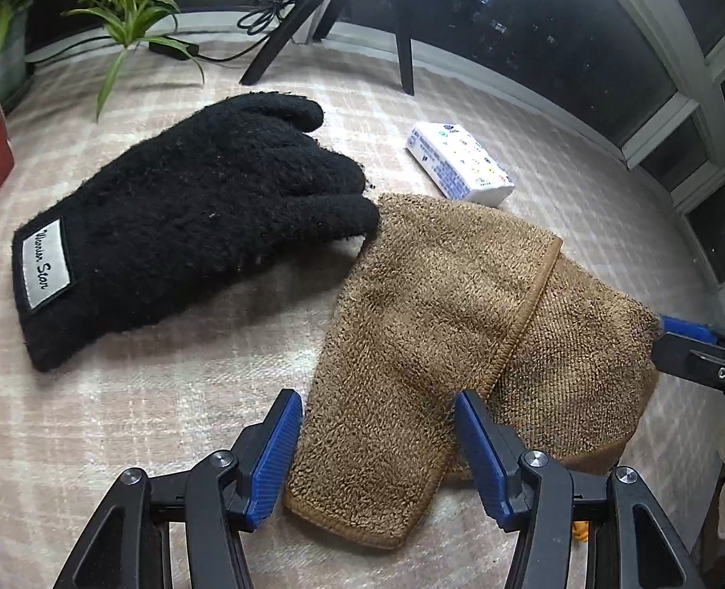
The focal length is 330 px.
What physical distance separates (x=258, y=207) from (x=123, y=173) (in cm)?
8.1

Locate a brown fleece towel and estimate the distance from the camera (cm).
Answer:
(438,340), 13.3 cm

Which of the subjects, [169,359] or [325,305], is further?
[325,305]

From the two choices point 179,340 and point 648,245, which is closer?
point 179,340

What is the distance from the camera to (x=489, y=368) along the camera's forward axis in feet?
0.41

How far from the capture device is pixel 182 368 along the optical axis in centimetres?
11.5

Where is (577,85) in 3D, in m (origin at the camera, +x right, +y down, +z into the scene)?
(0.420, -0.428, 0.443)

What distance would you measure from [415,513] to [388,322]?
0.08 metres

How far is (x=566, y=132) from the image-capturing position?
0.47 m

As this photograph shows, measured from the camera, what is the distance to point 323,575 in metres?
0.09

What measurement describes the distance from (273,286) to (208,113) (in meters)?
0.09

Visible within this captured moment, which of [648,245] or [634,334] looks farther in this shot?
[648,245]

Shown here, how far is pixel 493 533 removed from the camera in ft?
0.39

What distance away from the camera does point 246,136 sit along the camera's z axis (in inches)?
4.83

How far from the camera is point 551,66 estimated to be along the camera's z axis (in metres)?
0.41

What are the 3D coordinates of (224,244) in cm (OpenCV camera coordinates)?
(-5.0, -1.8, 11.0)

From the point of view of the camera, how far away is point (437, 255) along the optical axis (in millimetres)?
155

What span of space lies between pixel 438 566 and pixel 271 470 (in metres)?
0.10

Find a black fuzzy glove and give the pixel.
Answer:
(185,224)

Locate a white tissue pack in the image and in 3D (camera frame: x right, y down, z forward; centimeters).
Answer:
[459, 164], at (6.5, -8.9, 20.1)
